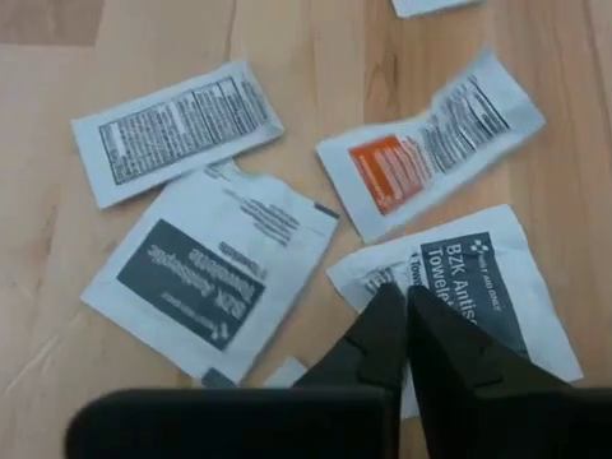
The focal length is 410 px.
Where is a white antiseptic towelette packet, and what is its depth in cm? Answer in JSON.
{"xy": [195, 286], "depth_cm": 10.1}
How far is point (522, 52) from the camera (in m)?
0.119
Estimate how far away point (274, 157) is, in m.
0.110
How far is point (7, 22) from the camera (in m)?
0.118
